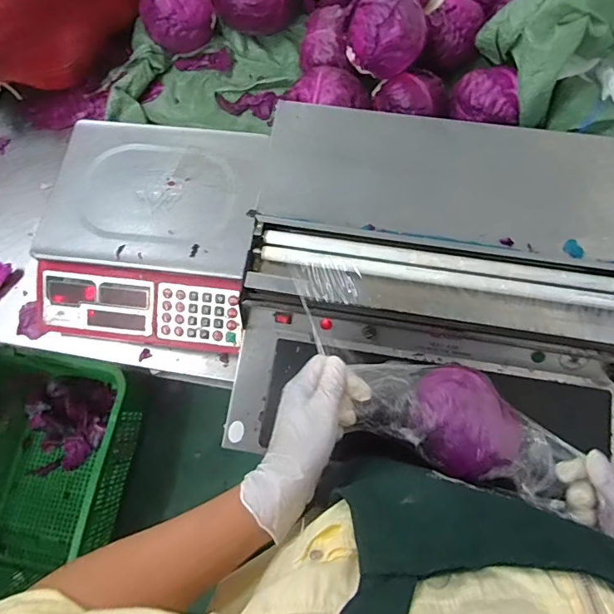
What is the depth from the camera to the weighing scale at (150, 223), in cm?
65.2
